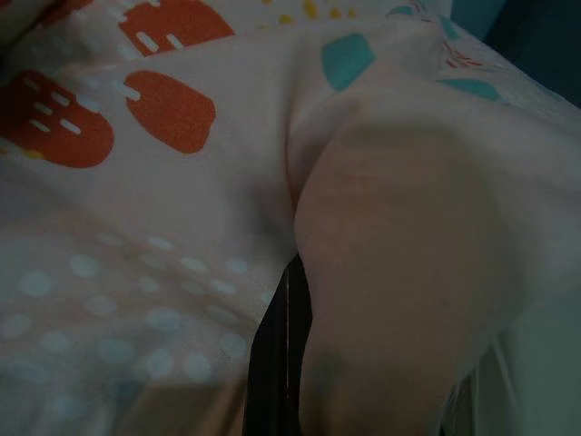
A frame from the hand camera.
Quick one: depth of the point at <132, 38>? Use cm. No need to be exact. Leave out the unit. 10
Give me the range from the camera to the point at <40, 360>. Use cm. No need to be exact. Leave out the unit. 8
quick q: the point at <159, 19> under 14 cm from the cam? Yep.
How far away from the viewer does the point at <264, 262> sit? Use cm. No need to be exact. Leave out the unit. 10
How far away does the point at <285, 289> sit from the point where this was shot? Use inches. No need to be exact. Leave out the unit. 3
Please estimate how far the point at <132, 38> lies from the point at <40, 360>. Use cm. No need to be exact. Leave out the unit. 8
